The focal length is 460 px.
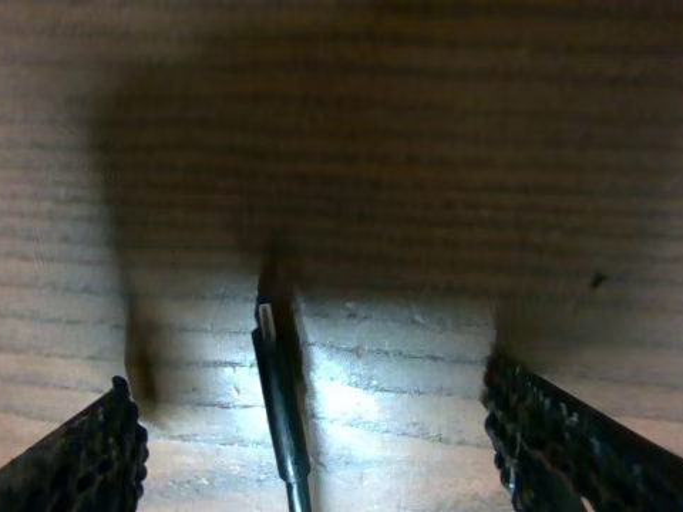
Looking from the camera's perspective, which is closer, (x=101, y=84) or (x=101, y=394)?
(x=101, y=84)

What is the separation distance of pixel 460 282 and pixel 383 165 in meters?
0.026

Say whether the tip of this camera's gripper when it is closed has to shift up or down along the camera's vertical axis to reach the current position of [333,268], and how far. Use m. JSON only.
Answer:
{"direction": "up", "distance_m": 0.032}

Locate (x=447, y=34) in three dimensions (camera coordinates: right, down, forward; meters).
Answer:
(0.016, -0.033, 0.070)

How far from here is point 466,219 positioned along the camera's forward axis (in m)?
0.081

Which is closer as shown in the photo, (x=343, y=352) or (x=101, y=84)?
(x=101, y=84)

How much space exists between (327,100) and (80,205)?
0.153ft

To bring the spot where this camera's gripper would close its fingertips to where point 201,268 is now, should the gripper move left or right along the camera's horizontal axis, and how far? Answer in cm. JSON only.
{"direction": "left", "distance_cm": 1.7}

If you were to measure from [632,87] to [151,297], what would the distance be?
8.8 centimetres

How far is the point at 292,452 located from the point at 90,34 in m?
0.083

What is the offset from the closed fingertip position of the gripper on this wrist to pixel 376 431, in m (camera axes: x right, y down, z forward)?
(0.016, 0.003, 0.005)

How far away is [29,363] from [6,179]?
3.9 cm

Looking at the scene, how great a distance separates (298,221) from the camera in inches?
3.17

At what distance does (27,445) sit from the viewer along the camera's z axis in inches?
3.91

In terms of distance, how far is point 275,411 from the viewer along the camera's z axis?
0.294 ft

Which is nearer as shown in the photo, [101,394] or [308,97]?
[308,97]

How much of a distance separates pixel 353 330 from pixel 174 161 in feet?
0.147

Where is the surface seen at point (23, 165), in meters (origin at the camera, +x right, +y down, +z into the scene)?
(-0.055, -0.016, 0.074)

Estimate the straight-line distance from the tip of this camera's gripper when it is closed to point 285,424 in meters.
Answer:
0.005

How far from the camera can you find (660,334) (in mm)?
90

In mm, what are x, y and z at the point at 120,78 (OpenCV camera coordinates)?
(-35, -28, 70)

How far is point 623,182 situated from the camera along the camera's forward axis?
0.079 metres

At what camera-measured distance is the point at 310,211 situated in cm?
8.0

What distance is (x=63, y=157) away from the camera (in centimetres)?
7.4

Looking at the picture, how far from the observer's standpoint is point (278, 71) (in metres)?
0.071
